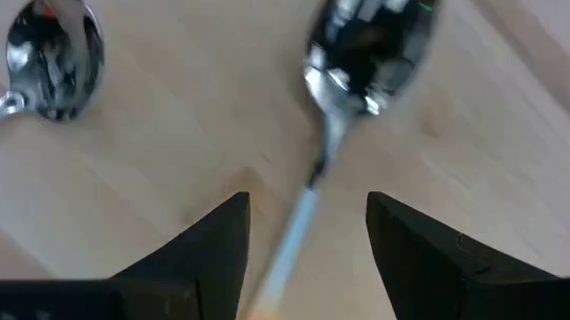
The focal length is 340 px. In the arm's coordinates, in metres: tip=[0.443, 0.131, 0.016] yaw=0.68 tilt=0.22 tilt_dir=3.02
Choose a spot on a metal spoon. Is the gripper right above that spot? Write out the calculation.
Metal spoon: pixel (53, 39)
Where the gripper would land: (319, 196)
Offset right in the image: about -0.082 m
Offset up in the image: about 0.052 m
Image right, in the arm's axes = (cos(yaw), sin(yaw)) = (cos(0.68), sin(0.68)) = (0.778, 0.629)
Image up, in the arm's axes = (-sin(yaw), cos(yaw)) = (-0.629, 0.778)
Move = offset right * image right + offset up * image up = -0.082 * (0.778, 0.629) + 0.052 * (-0.629, 0.778) = (-0.097, -0.011) m
Goal = tip + move = (0.443, 0.131) + (-0.097, -0.011) = (0.346, 0.120) m
Length of the move = sqrt((-0.097)^2 + (-0.011)^2) = 0.098 m
Lined up (within 0.02 m)? 0.098 >= 0.02, so no
